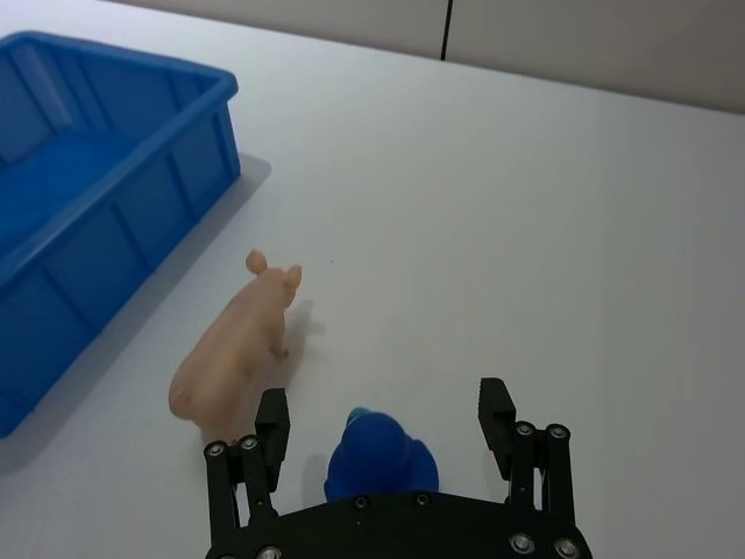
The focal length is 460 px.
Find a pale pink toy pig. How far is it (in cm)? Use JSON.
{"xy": [234, 351], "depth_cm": 19.1}
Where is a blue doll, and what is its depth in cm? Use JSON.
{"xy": [382, 458], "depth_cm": 16.4}
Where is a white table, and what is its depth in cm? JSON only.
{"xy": [524, 234], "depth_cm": 30.8}
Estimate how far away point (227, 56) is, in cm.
45.2
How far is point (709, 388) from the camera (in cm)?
23.8
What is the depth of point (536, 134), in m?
0.379
